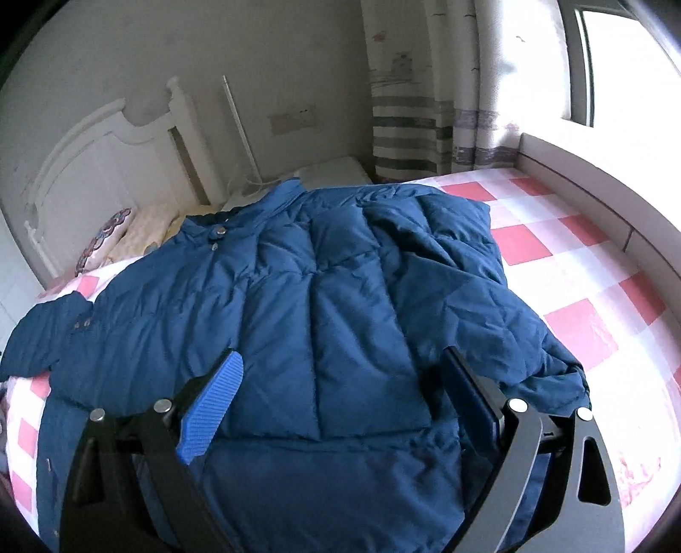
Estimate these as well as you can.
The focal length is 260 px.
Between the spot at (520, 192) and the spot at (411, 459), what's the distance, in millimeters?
About 342 mm, straight-line.
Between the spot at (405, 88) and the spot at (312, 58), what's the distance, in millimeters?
About 461 mm, straight-line.
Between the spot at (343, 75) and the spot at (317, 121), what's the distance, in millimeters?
About 226 mm, straight-line.
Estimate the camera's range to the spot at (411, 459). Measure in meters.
Close to 0.10 m.
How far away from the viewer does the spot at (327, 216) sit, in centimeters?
23 cm or so.
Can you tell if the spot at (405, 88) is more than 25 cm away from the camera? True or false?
true
